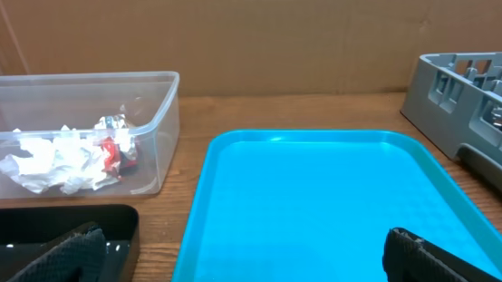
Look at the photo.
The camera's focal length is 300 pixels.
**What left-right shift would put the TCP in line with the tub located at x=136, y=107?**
Left by 17.6 cm.

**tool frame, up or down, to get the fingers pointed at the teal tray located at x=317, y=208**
Down.

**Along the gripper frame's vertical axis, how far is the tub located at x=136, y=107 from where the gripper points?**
Down by 9.5 cm.

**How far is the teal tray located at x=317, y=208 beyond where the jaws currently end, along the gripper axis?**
19.3 cm.

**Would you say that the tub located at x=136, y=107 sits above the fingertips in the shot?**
Yes.

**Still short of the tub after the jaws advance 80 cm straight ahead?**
No.

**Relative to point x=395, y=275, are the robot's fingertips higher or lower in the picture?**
Higher.

